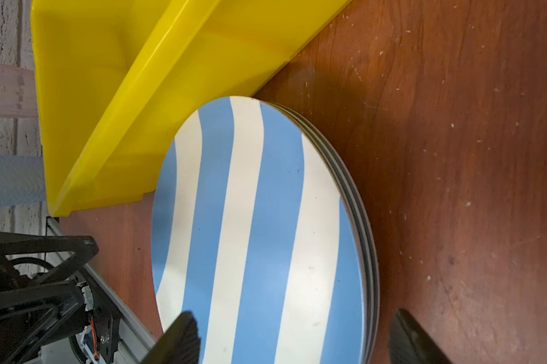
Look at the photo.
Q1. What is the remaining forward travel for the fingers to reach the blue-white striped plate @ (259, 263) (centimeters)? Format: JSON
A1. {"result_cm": 8.1}

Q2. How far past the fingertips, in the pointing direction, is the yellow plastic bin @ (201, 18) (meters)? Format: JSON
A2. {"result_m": 0.096}

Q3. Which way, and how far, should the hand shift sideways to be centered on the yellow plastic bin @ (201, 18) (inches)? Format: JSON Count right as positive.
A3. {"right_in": -1.6}

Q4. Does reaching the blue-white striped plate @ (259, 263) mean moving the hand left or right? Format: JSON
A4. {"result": "left"}

